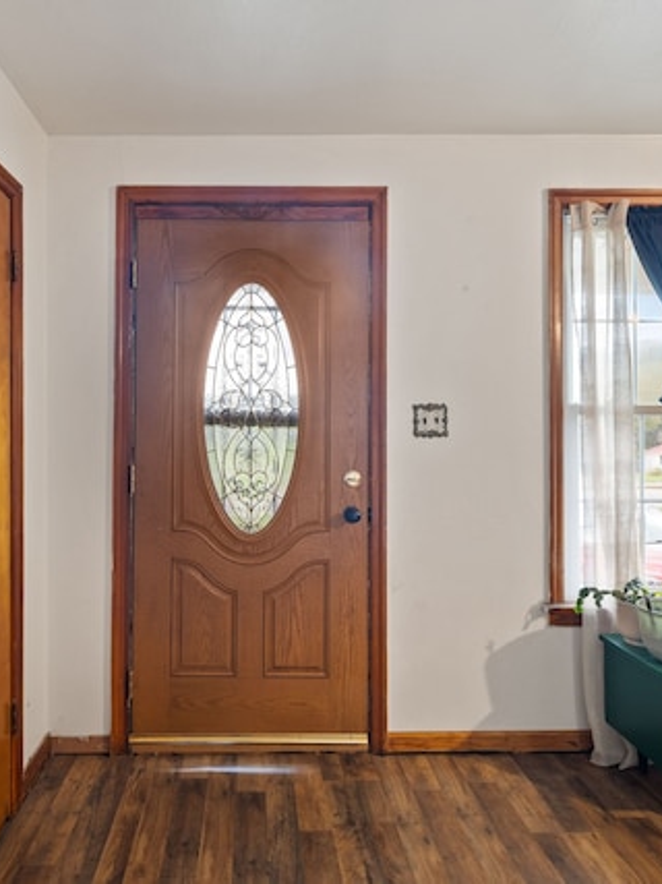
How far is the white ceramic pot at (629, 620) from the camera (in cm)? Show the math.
Edge pixels: (622, 601), (629, 642)
Physical span ≈ 15.5 cm
Apparent span = √((629 - 622)² + (642 - 601)²) = 42 px
Focal length ≈ 740 px
Depth = focal length · physical span / apparent span = 740 · 15.5 / 42 = 273.1 cm
